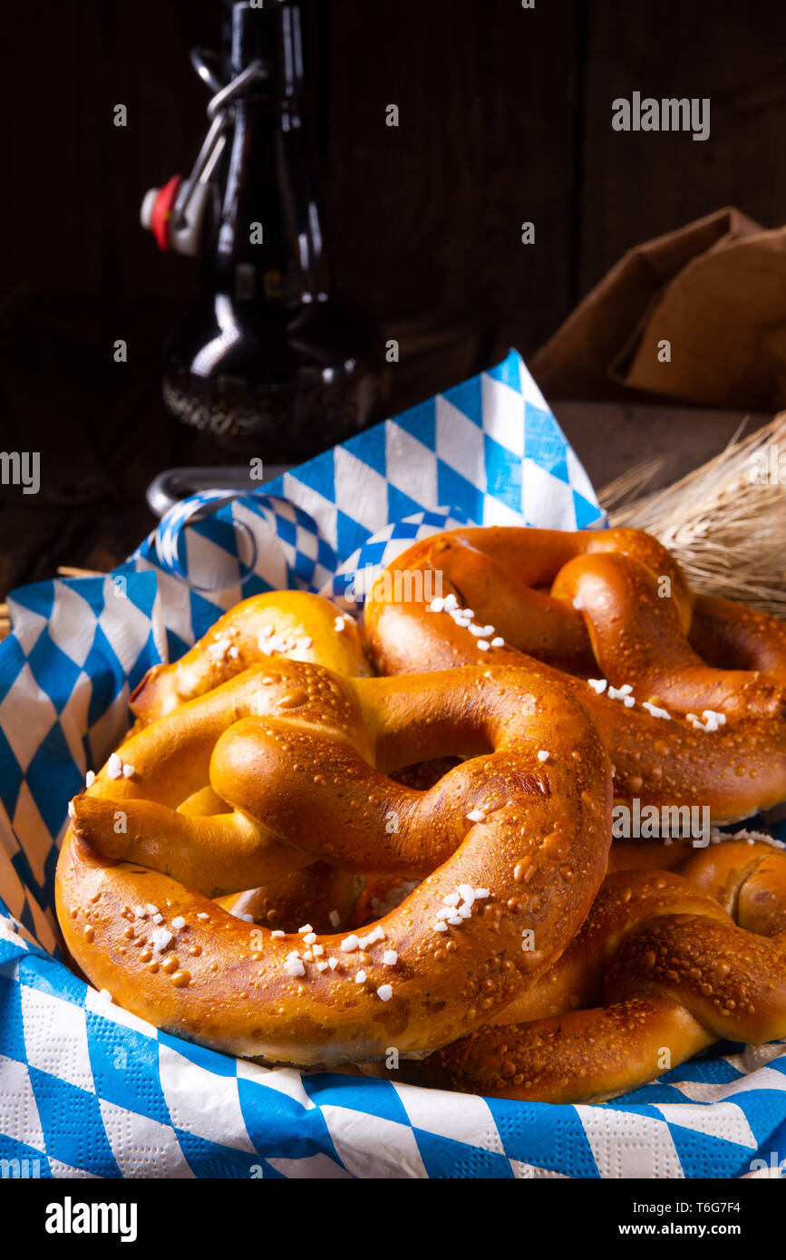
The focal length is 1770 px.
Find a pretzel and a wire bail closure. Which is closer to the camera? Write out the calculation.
Pretzel: at (344, 821), depth ≈ 42.1 cm
Wire bail closure: at (193, 191), depth ≈ 66.2 cm
Compare the depths: 42.1 < 66.2
Closer to the camera: pretzel
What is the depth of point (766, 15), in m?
0.811
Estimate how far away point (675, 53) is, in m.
0.829
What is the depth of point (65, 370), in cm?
86.6
